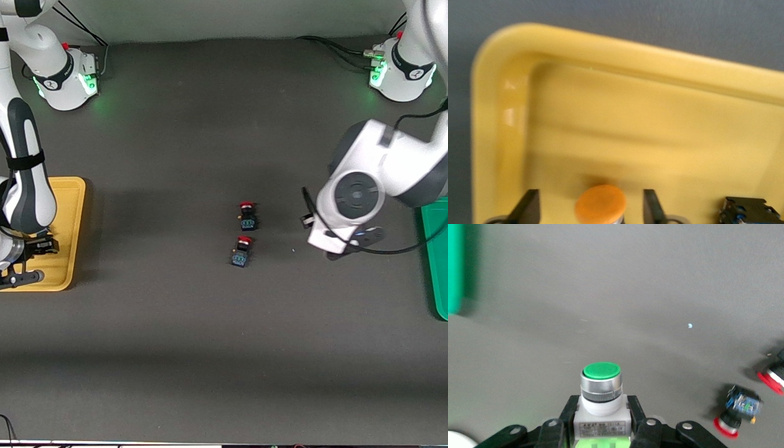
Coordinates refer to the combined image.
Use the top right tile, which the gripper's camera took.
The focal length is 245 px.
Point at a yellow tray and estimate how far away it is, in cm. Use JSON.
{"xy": [587, 91], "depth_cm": 17.0}
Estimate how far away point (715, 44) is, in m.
0.16
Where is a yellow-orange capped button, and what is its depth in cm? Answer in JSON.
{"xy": [600, 206], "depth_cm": 17.6}
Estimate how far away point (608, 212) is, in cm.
17.2
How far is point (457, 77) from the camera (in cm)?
17.2
